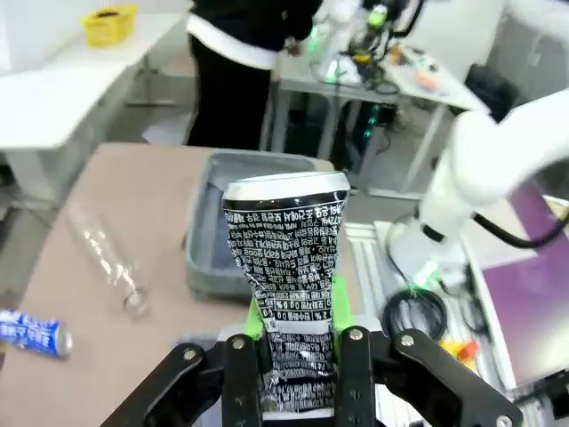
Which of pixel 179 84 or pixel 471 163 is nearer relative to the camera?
pixel 471 163

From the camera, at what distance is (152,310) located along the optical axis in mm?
465

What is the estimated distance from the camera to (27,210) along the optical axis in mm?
1558

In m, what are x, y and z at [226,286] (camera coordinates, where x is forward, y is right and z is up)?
(0.452, -0.084, -0.097)

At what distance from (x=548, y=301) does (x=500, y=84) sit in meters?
2.409

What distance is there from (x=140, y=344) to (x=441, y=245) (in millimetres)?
606

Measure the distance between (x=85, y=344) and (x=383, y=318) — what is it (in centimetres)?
57.6

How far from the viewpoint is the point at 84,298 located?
0.454 meters

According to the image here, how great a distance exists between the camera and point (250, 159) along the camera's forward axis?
64.4 cm

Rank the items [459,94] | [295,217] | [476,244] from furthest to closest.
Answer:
[459,94], [476,244], [295,217]

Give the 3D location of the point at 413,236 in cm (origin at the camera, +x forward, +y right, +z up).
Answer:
(68.1, 28.9, -4.0)

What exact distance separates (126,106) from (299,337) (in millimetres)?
2916

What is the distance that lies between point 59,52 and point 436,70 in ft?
8.118

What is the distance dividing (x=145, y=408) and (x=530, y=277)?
910mm

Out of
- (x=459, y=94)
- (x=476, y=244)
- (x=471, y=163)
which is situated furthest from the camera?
(x=459, y=94)

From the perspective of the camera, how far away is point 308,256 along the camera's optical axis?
103 millimetres

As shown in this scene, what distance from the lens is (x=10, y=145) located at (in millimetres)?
706

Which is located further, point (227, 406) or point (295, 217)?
point (295, 217)

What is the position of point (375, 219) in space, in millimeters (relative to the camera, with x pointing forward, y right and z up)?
(1965, 570, -6)

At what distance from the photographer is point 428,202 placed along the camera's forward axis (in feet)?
2.043

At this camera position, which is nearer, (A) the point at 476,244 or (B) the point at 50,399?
(B) the point at 50,399

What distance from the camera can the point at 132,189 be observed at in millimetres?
636

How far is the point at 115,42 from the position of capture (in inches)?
60.26
